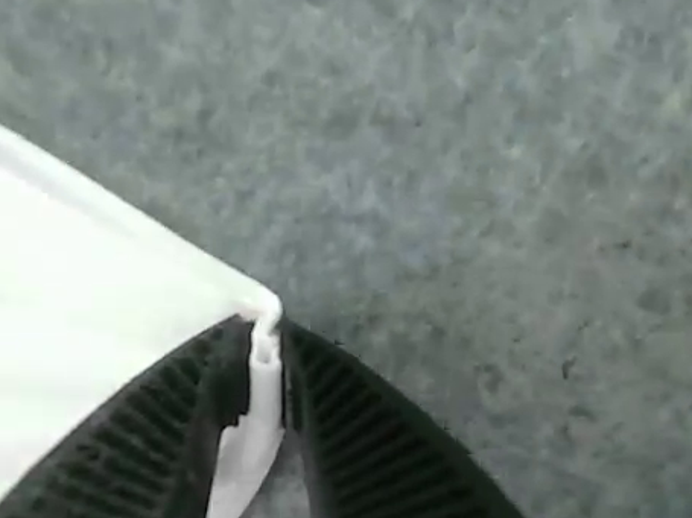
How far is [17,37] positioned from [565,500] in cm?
12.4

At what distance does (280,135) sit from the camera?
11.1 centimetres

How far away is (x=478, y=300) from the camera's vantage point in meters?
0.122

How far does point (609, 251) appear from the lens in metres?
0.122

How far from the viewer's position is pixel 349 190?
11.5 cm

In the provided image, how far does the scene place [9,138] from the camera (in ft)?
0.347

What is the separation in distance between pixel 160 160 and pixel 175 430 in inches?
1.68

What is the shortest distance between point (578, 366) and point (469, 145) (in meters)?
0.045

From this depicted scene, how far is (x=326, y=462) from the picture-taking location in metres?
0.095

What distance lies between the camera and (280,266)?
11.7 centimetres

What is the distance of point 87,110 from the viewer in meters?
0.107

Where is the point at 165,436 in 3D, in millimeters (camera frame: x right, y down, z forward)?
(-25, 25, 95)

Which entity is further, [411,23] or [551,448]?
[551,448]

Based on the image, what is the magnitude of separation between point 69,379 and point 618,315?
0.095 m

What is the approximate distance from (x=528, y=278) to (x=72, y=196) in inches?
3.05

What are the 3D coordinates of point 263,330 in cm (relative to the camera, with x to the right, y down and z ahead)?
(-1.4, 1.2, 11.8)

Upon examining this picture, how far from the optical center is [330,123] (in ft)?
0.366

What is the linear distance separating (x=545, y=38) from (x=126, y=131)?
6.8cm

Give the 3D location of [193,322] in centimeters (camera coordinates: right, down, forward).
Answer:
(-2.6, 1.1, 11.6)

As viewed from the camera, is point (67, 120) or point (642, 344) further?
point (642, 344)
